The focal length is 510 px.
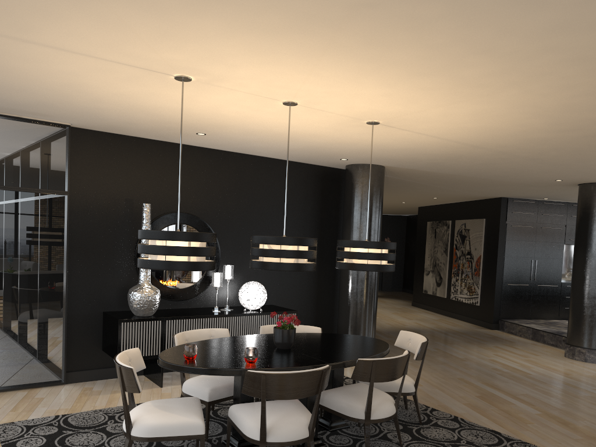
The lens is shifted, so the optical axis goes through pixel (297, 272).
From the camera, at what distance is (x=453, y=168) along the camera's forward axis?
23.1 ft

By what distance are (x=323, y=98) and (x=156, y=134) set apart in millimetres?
2452

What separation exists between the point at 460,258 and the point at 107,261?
850 cm

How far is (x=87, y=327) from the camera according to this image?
5626 mm

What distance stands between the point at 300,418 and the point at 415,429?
1507mm

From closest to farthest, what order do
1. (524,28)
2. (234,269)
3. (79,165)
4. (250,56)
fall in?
(524,28)
(250,56)
(79,165)
(234,269)

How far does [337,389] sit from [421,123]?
95.3 inches

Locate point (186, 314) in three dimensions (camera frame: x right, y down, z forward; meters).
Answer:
(-1.25, 0.47, 5.78)

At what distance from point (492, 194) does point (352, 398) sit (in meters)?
7.32

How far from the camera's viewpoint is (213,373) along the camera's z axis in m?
3.45

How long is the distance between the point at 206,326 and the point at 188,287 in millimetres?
690

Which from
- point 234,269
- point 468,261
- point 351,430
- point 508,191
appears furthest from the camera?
point 468,261

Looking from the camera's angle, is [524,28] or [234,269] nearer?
[524,28]

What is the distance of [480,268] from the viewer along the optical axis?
11.1 m

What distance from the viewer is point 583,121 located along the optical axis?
421cm

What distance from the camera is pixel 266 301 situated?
22.8ft

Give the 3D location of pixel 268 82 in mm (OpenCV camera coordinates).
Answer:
(-204, -1320, 3573)

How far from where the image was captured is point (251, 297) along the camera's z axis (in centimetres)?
617

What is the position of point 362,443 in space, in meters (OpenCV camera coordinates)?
(0.53, 1.40, 4.22)

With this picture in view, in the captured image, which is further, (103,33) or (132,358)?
(132,358)

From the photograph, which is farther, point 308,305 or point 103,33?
point 308,305

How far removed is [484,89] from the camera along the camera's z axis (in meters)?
3.49

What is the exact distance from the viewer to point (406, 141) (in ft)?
17.6
